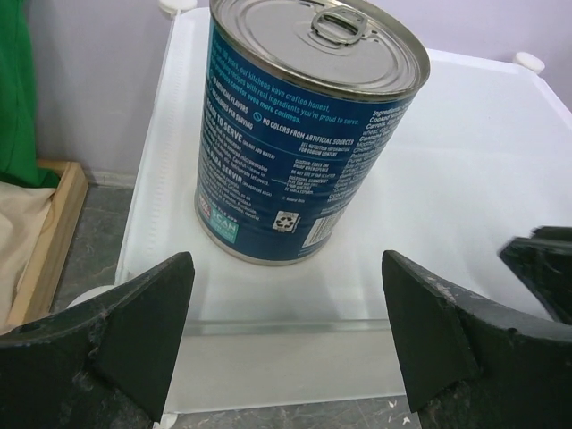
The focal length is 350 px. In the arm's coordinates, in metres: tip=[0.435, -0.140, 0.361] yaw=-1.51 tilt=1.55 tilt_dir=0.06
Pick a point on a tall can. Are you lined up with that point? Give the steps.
Tall can: at (315, 80)
Spot straight below the gripper: (271, 295)
Error right in the image ≈ -0.006 m (measured in the arm's xy plane; from this camera angle, the point appears right of the landing spot)
Error up in the image ≈ 0.019 m
Image right, in the arm's axes = (cos(yaw), sin(yaw)) = (cos(-1.51), sin(-1.51)) = (0.061, -0.998)
Image up, in the arm's axes = (-sin(yaw), cos(yaw)) = (0.998, 0.061)
Move = error right × image right + error up × image up = -0.006 × (0.061, -0.998) + 0.019 × (0.998, 0.061) = (0.019, 0.007) m
New position = tip + move = (0.435, -0.140) + (0.019, 0.007) = (0.454, -0.133) m
Length of the move = √(0.019² + 0.007²) = 0.02025 m
Lined up (within 0.02 m)? 0.02025 ≥ 0.02, so no
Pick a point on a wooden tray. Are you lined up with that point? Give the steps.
Wooden tray: at (40, 277)
Spot straight below the gripper: (271, 295)
Error right in the image ≈ -0.238 m
Error up in the image ≈ 0.121 m
Image right, in the arm's axes = (cos(yaw), sin(yaw)) = (cos(-1.51), sin(-1.51)) = (0.061, -0.998)
Image up, in the arm's axes = (-sin(yaw), cos(yaw)) = (0.998, 0.061)
Move = error right × image right + error up × image up = -0.238 × (0.061, -0.998) + 0.121 × (0.998, 0.061) = (0.106, 0.245) m
New position = tip + move = (0.435, -0.140) + (0.106, 0.245) = (0.541, 0.105) m
Length of the move = √(0.106² + 0.245²) = 0.267 m
Lined up (within 0.02 m)? 0.267 ≥ 0.02, so no
